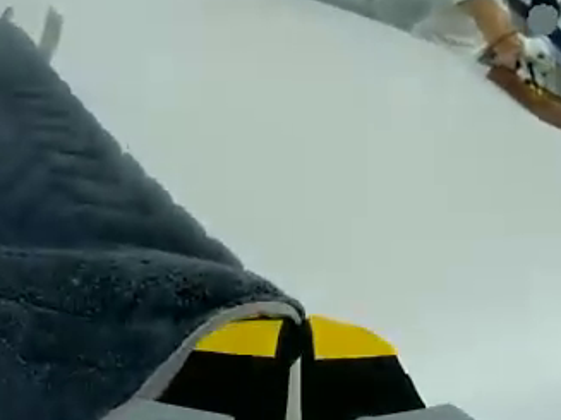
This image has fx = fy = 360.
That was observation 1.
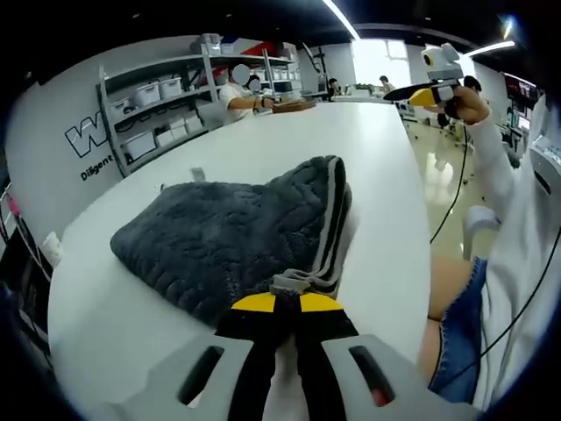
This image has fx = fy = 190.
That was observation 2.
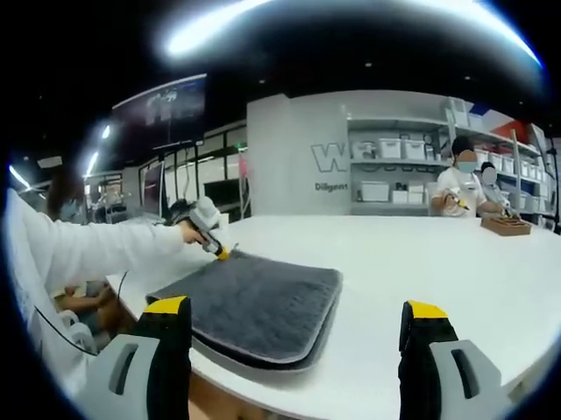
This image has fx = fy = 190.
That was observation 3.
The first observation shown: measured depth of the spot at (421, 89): 47.9 cm
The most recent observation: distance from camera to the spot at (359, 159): 232.8 cm
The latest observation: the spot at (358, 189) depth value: 254.5 cm
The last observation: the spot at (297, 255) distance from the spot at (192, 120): 71.4 cm
